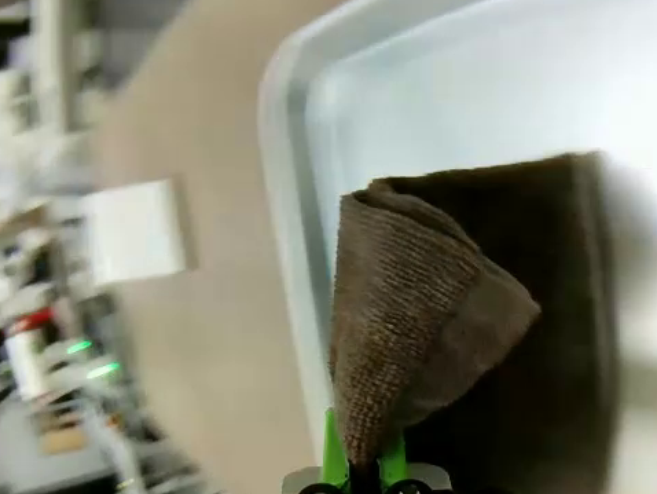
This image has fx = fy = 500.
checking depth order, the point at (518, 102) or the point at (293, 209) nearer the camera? the point at (518, 102)
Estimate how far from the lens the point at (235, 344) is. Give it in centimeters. 48.1 cm
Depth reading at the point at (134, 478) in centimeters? 208.4 cm
